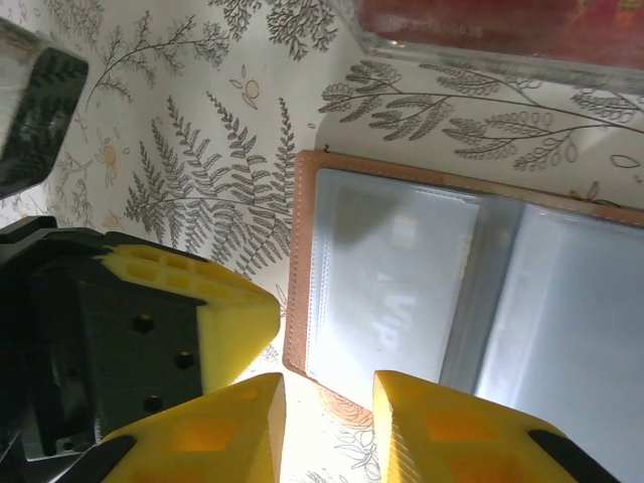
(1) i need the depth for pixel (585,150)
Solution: Around 0.107 metres.
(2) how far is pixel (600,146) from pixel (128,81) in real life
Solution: Around 0.218 metres.
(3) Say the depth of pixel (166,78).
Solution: Around 0.193 metres.
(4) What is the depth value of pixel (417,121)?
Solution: Around 0.131 metres.
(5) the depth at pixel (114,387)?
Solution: Around 0.117 metres.
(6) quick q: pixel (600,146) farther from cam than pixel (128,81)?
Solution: No.
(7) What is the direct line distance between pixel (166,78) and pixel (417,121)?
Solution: Around 0.132 metres.
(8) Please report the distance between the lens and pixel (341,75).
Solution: Around 0.141 metres.
